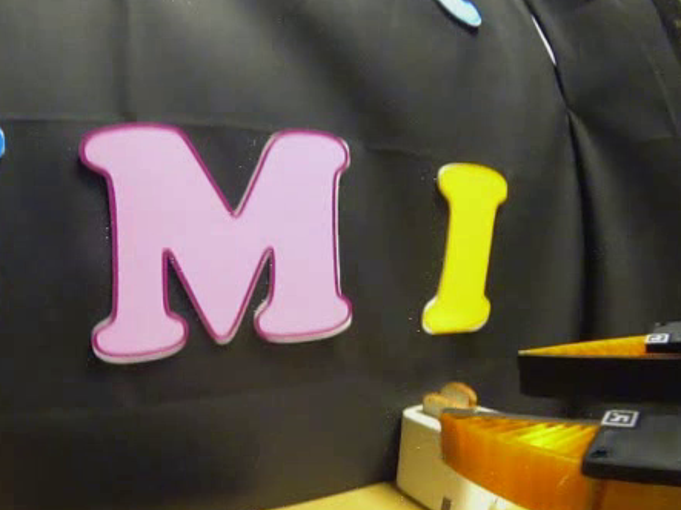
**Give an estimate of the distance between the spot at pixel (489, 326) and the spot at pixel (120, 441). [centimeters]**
66.3 centimeters

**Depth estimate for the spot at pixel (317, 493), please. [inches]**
29.2 inches

